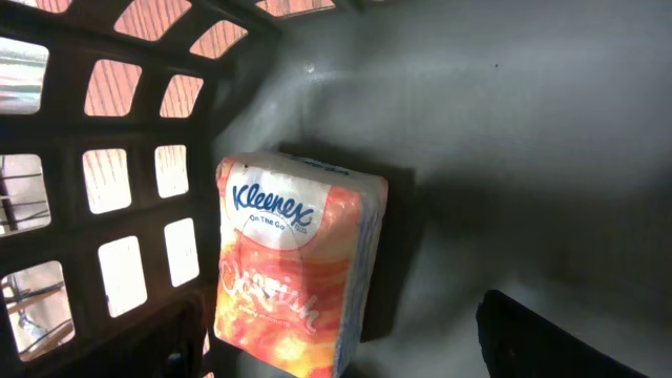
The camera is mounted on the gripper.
Which is the more faraway one, the surface at <317, 169> or the surface at <376, 348>?
=> the surface at <376, 348>
Which is the more faraway one, the surface at <454, 301> or the surface at <628, 80>?
=> the surface at <454, 301>
Tell me the distance between the surface at <628, 80> and the surface at <239, 208>. Measure in centimetres.
=> 11.5 centimeters
20 centimeters: is the surface at <377, 30> farther than that from the camera?
=> no
If you measured straight from the surface at <454, 301> to the surface at <376, 348> with a ruler, what would you get? Measure in centimetres.
=> 3.8 centimeters
From this vantage point, how far off is the surface at <239, 208>? Measure in centimetres.
=> 10.7 centimeters
Has the surface at <415, 53> got more than 30 centimeters of space between it and the camera?
=> no
